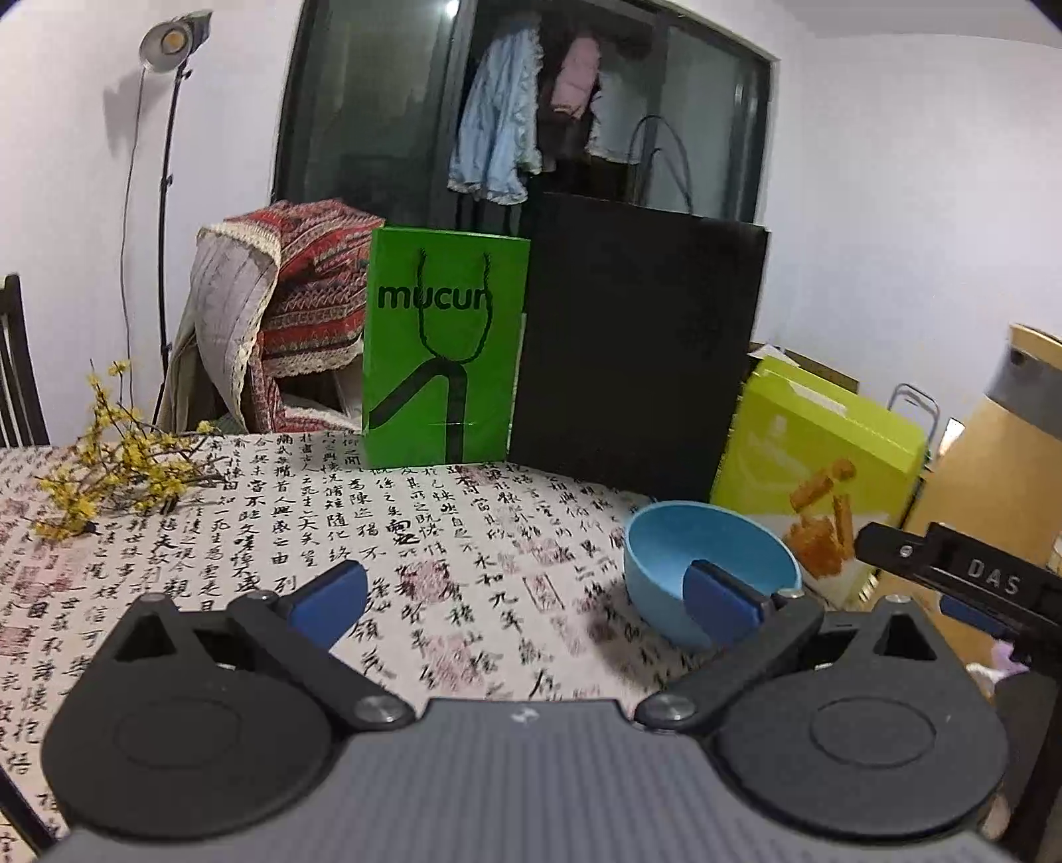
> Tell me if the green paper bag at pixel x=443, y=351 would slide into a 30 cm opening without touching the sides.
Yes
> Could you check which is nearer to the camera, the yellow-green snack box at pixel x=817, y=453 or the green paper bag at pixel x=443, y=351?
It's the yellow-green snack box.
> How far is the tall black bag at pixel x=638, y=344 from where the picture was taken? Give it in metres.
Close to 0.535 m.
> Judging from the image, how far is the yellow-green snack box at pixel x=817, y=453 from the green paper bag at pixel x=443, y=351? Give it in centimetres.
About 41.4 cm apart.
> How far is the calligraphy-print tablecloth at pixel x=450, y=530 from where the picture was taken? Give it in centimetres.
The depth is 47.9 cm.
